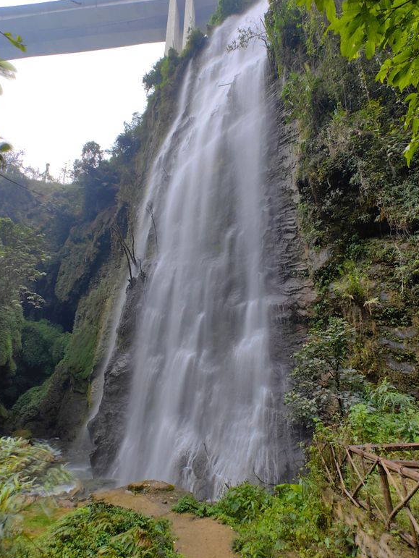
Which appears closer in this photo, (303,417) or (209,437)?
(303,417)

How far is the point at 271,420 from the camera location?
8.21 meters

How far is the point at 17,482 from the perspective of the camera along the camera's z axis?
2.27 metres

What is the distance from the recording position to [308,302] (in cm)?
863

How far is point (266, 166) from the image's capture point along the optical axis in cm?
1227

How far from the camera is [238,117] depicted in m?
15.0

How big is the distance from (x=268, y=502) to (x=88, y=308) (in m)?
17.2

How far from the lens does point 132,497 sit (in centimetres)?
724

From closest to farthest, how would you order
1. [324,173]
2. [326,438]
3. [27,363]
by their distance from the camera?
1. [326,438]
2. [324,173]
3. [27,363]

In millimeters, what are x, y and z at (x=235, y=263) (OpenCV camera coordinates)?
(878, -548, 11681)

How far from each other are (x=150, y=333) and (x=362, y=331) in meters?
8.37

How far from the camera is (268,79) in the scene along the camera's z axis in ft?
46.6

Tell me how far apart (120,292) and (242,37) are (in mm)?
13316

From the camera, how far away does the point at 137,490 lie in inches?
301

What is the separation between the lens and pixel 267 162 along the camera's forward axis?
40.4ft

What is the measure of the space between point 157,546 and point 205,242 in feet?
32.9

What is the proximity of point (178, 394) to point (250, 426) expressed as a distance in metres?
3.12

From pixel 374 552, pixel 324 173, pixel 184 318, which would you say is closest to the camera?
pixel 374 552

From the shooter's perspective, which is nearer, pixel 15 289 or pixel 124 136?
pixel 15 289

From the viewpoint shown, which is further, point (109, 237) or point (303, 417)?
point (109, 237)

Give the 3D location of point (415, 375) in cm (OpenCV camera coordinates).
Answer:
(370, 172, 630)

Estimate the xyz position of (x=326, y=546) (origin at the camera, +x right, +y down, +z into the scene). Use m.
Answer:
(1.31, 3.00, 3.95)

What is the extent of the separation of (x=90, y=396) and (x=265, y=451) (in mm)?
11457
